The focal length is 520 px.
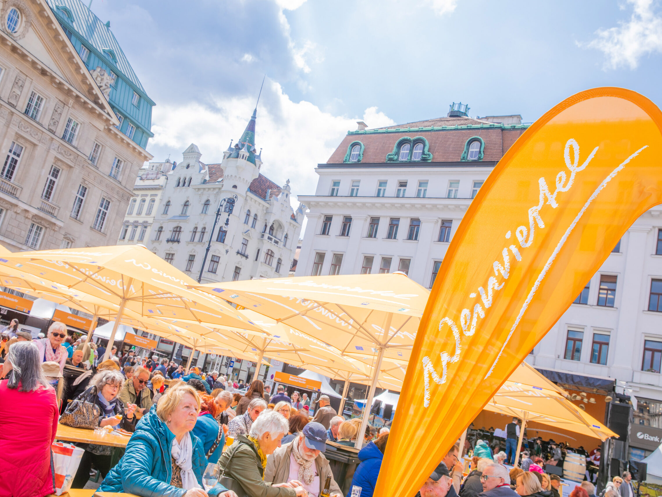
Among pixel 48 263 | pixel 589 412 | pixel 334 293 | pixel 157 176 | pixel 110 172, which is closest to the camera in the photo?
pixel 334 293

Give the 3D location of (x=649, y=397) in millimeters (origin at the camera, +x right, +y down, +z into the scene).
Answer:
(16671, 7820, 27694)

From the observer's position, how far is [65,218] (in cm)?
3899

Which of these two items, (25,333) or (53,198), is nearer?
(25,333)

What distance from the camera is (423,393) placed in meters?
2.40

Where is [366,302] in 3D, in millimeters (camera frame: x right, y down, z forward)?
(445, 665, 6485)

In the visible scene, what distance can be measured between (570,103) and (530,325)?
106 centimetres

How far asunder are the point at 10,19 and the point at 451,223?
31857 millimetres

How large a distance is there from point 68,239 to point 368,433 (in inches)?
1280

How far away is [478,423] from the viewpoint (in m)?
33.0

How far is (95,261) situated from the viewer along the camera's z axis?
9.00m

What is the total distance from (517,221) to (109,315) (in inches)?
870

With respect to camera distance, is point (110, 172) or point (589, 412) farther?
point (110, 172)

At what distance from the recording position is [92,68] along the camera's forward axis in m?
41.5

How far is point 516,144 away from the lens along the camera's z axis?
2512 mm

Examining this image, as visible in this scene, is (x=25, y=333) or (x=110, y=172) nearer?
(x=25, y=333)

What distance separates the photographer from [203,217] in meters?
60.9

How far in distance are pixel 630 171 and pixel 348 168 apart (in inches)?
1572

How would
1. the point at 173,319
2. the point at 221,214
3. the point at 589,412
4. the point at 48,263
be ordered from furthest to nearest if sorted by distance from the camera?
the point at 221,214, the point at 589,412, the point at 173,319, the point at 48,263

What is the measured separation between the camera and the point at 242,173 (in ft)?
198

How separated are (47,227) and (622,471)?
38421 millimetres

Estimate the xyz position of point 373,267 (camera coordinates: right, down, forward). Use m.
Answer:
(3.10, 1.40, 38.59)

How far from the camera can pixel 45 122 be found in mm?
36025
